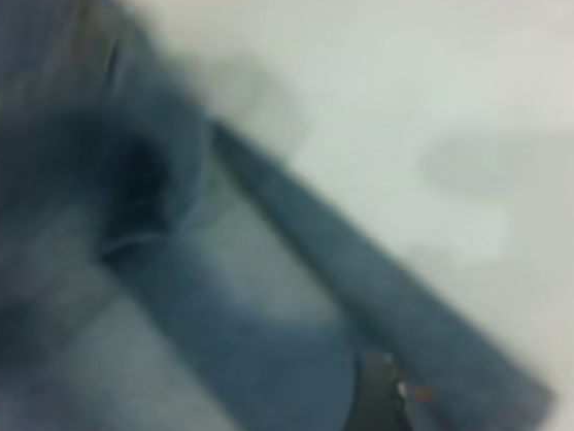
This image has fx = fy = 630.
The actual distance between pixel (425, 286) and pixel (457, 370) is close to 1.6 inches.
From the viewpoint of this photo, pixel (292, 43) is 12.0 inches away.
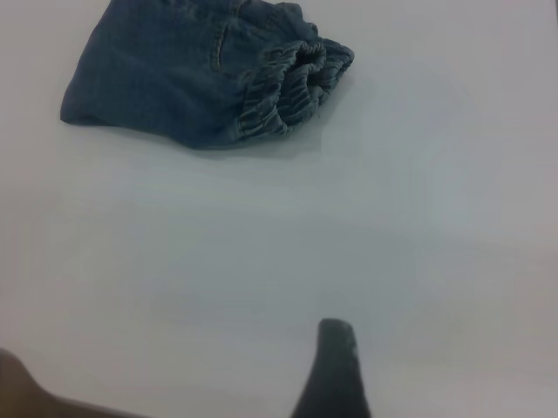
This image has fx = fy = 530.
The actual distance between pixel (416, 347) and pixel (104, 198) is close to 11.9 inches.
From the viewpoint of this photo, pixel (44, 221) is 18.9 inches away.
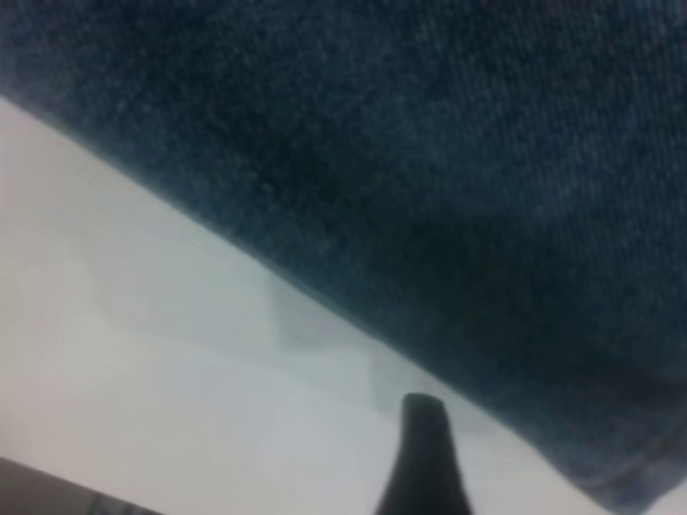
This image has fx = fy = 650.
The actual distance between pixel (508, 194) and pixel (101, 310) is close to 3.2 inches.
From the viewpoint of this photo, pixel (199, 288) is 4.7 inches away.
